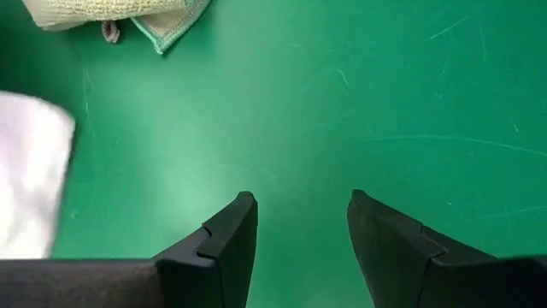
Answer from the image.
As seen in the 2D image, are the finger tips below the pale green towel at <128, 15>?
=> yes
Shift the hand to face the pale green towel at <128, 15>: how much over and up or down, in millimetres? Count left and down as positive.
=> [99, -79]
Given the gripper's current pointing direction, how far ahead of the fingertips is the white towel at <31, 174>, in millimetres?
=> 45
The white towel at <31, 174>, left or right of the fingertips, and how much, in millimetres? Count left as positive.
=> 149
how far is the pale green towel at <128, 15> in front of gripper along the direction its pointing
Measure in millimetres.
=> 87
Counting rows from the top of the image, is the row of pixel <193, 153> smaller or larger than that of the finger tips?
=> smaller
